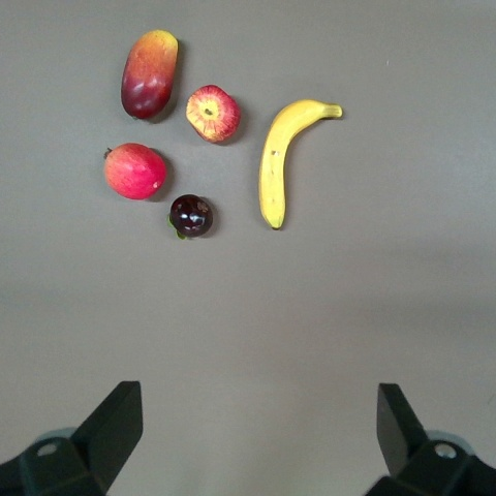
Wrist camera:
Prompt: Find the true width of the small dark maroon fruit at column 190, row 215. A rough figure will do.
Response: 58 mm

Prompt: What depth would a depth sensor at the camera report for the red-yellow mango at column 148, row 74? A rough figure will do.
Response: 524 mm

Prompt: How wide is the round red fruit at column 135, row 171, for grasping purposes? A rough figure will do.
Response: 79 mm

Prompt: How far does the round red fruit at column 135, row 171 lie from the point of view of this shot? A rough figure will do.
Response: 531 mm

